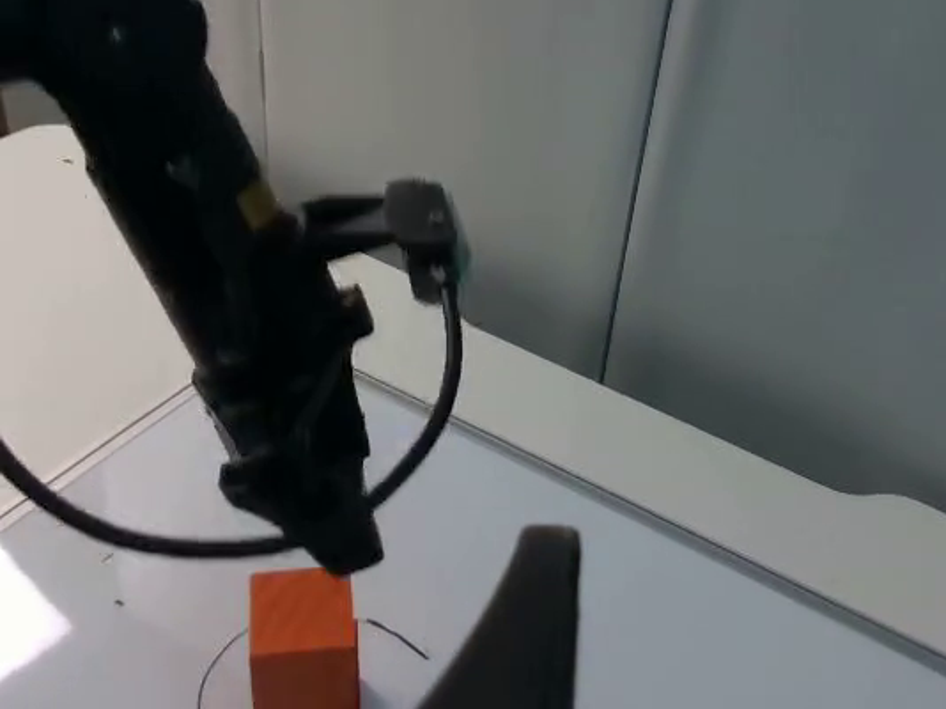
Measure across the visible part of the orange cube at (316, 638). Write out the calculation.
True span ≈ 4.9 cm
Endpoints: (250, 638), (356, 638)
Span in the image = 356 - 250 = 106 px
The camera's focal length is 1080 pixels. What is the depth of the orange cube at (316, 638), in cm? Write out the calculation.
Depth = focal length × true span / span in the image = 1080 × 4.9 / 106 = 49.9 cm
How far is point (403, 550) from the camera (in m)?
0.700
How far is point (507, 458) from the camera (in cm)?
78.5
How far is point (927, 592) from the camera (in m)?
0.747
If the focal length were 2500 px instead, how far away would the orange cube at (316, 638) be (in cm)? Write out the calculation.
Depth = focal length × true span / span in the image = 2500 × 4.9 / 106 = 115.6 cm
